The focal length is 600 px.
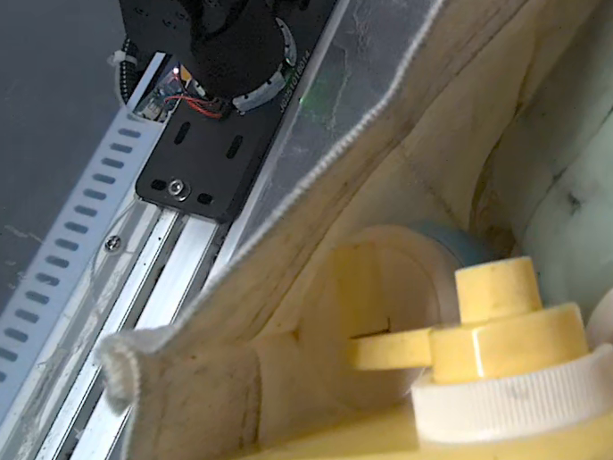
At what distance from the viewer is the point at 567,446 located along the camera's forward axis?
0.237ft

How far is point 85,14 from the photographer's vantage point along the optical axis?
1.643ft

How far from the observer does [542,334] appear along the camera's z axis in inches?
3.06

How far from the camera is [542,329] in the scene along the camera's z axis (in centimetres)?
7.8

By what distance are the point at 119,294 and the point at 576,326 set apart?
13.60 inches

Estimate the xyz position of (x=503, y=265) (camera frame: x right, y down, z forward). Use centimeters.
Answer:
(2.9, 0.5, 8.5)

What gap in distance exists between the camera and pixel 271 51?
38.3 cm

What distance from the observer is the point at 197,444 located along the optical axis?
0.358 ft

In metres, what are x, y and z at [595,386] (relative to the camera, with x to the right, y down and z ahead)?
(0.039, 0.020, 0.076)

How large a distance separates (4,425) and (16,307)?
6.5cm

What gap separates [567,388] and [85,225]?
38.4 centimetres

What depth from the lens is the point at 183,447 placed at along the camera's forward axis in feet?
0.352

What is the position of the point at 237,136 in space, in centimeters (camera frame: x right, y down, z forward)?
(-3.9, -5.6, 39.7)

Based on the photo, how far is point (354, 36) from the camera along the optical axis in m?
0.401

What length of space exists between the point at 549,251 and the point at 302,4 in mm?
328

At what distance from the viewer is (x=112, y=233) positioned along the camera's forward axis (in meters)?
0.410
